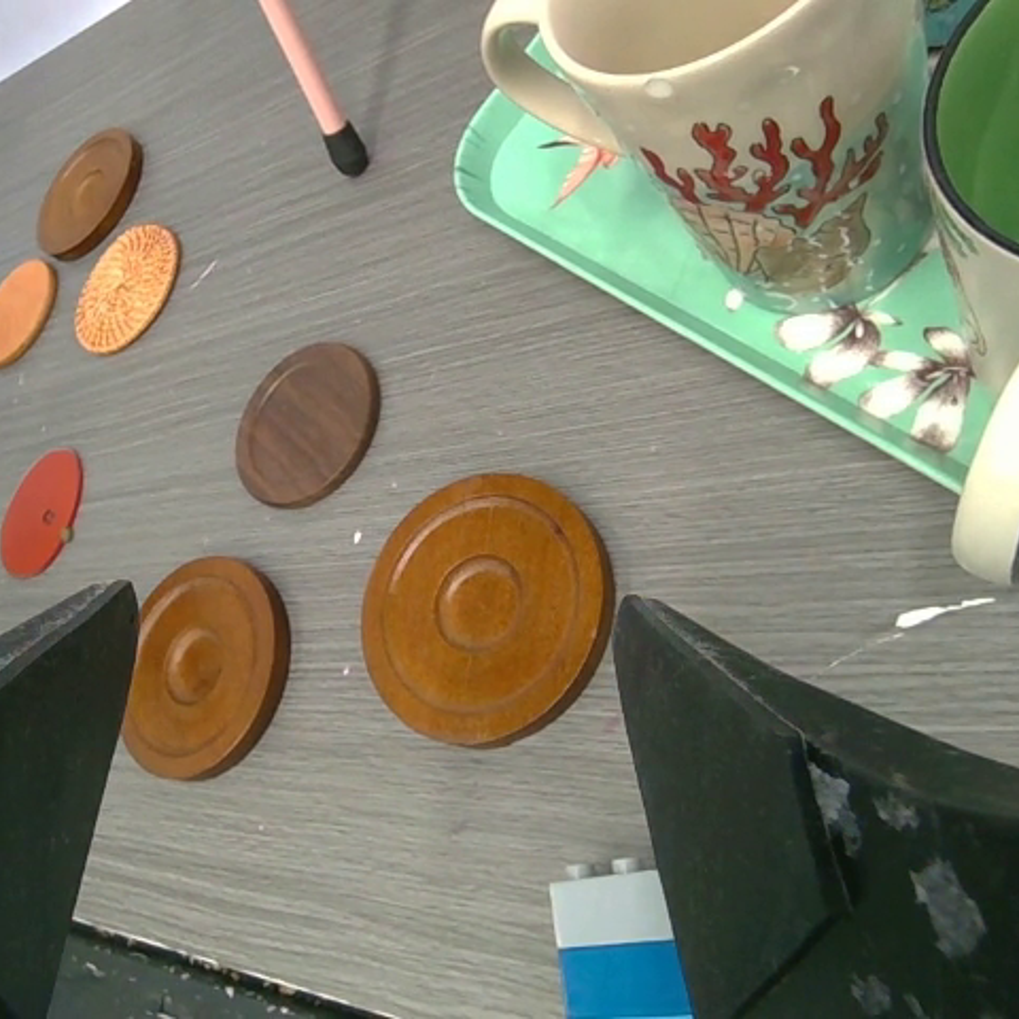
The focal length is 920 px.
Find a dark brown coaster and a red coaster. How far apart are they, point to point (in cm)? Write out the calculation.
Dark brown coaster: pixel (315, 404), depth ≈ 46.3 cm
Red coaster: pixel (45, 504), depth ≈ 58.7 cm
Offset across the image ≈ 18.9 cm
Depth offset = 58.7 - 46.3 = 12.4 cm
Distance = √(offset across the image² + depth offset²) = √(18.9² + 12.4²) = 22.6 cm
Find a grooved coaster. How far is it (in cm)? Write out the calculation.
Pixel: (213, 646)
Edge pixels: (193, 777), (228, 559)
Span in pixels = √((228 - 193)² + (777 - 559)²) = 221 px
True span ≈ 10.4 cm
Depth = focal length × true span / span in pixels = 920 × 10.4 / 221 = 43.3 cm
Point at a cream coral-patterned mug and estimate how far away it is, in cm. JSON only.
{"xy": [752, 94], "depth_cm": 22.6}
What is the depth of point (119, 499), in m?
0.544
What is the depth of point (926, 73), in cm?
25.7
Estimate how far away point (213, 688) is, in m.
0.434
